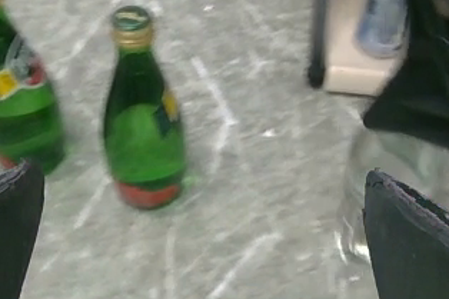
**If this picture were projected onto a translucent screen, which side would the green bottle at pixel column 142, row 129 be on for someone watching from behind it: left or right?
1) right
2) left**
1

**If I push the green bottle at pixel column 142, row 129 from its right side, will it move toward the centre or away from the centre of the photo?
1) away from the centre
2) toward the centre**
1

